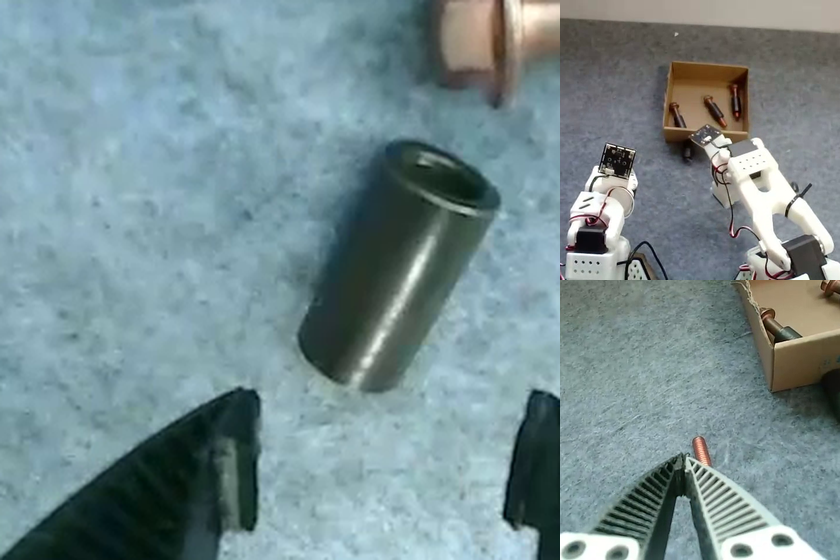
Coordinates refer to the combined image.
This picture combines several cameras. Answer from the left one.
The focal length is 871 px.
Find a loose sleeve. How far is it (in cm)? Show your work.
Location: (399, 266)
Opposite edges: (337, 380), (451, 153)
Span in pixels = √((451 − 337)² + (380 − 153)²) = 254 px
True span ≈ 4.0 cm
Distance from the camera = focal length × true span / span in pixels = 871 × 4.0 / 254 = 13.7 cm
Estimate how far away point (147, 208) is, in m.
0.134
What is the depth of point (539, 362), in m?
0.145
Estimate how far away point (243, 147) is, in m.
0.129
